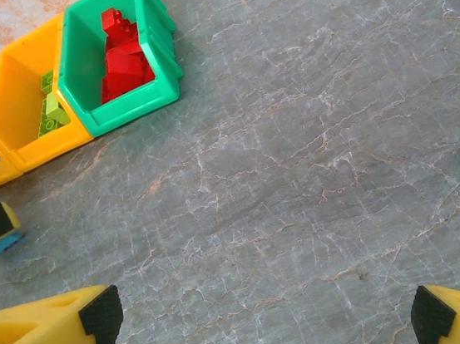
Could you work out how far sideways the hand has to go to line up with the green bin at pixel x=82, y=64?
left: 9.0 inches
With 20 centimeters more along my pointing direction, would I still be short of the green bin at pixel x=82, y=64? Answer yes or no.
yes
